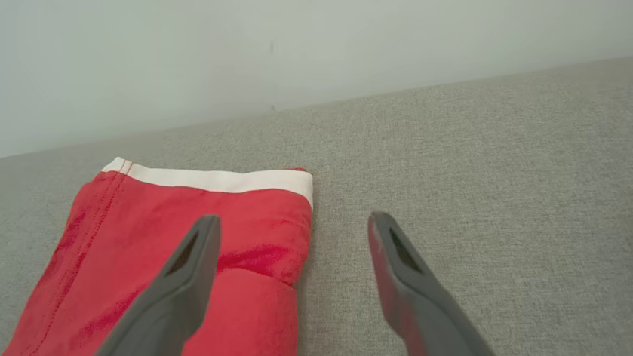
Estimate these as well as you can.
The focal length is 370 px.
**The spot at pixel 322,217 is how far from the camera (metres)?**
~0.258 metres

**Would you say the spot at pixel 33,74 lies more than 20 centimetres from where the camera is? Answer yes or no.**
yes

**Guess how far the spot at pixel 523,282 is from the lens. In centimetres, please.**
~19.2 centimetres

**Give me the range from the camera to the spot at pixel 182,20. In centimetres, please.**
~50.7 centimetres

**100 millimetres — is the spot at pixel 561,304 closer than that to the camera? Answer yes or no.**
no

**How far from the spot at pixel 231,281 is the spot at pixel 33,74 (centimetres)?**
~59.7 centimetres

